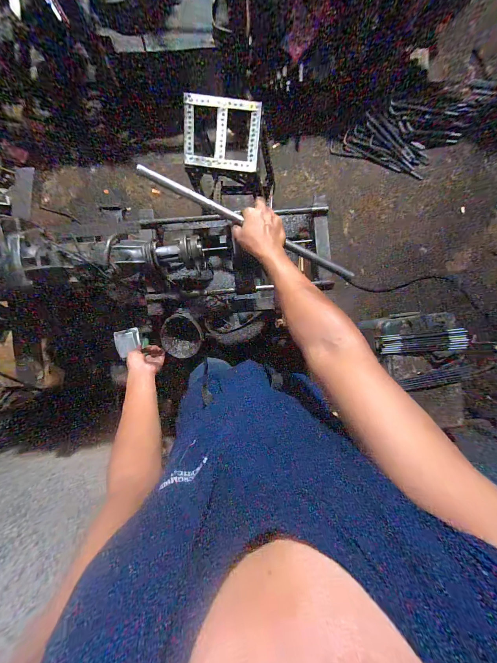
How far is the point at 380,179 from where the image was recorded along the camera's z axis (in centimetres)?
150.5

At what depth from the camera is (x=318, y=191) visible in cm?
148.7

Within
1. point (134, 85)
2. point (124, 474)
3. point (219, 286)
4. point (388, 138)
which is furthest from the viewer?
point (388, 138)

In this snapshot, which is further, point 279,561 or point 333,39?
point 333,39

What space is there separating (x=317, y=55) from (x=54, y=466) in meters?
2.16

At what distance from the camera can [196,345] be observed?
2.569 ft

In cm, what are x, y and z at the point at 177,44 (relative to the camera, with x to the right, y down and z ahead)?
(-32.1, -129.5, 116.0)

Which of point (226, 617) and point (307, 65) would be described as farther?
point (307, 65)

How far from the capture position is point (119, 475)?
0.40 metres

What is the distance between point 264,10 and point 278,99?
0.28 meters

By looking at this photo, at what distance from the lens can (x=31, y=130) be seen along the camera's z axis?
132.4cm

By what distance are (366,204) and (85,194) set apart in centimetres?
161.8

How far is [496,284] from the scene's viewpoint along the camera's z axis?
0.41 metres

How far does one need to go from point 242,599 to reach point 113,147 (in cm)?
185.9

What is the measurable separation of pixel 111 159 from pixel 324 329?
1663mm

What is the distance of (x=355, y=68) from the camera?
1222mm

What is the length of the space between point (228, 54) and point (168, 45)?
0.884 feet

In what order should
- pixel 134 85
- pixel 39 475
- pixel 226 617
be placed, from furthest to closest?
pixel 134 85
pixel 39 475
pixel 226 617

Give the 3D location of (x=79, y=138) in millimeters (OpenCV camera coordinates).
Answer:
(-889, -1013, 1349)

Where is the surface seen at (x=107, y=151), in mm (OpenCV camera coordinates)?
(-773, -983, 1404)

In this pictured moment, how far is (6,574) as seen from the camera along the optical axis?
0.61m

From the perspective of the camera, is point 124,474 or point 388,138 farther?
point 388,138

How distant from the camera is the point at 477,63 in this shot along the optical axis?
1.32m
